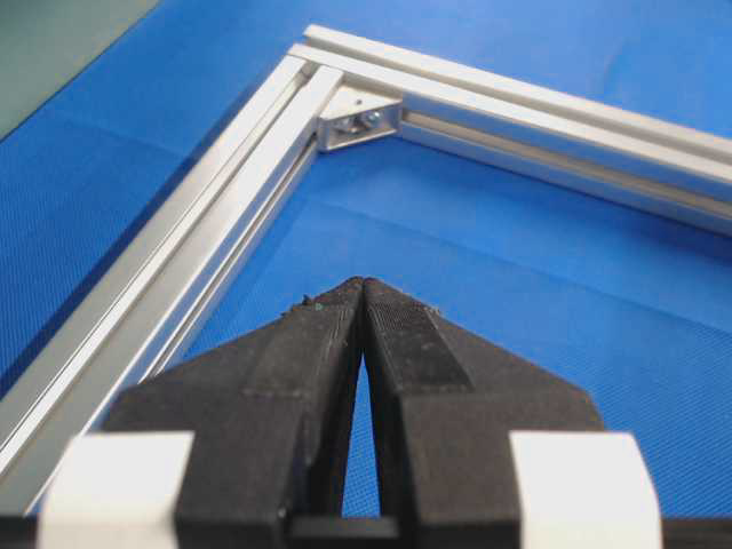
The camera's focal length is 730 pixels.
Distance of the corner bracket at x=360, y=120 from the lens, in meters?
0.347 m.
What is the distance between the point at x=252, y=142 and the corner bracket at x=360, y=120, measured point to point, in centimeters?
5.5 cm.
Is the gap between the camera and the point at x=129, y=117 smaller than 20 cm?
No.
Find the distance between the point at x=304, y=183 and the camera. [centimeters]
33.4 cm.
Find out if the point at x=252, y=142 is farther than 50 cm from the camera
No.
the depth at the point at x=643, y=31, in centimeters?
44.0 cm.
